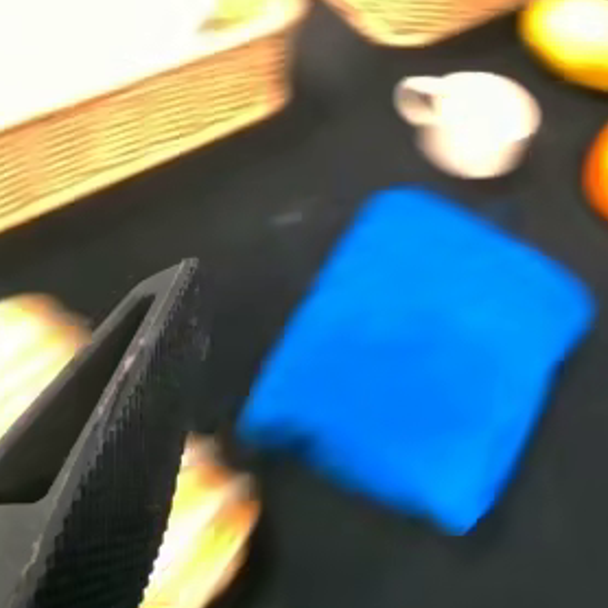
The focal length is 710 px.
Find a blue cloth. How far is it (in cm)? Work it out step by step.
Pixel: (440, 320)
Edges: (306, 300), (535, 420)
Span in pixels = √((535 - 306)² + (420 - 300)²) = 259 px
Actual span ≈ 11.8 cm
Distance from the camera = focal length × actual span / span in pixels = 710 × 11.8 / 259 = 32.3 cm
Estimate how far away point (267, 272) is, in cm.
35.1
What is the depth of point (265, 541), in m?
0.283
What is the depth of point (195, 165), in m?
0.377
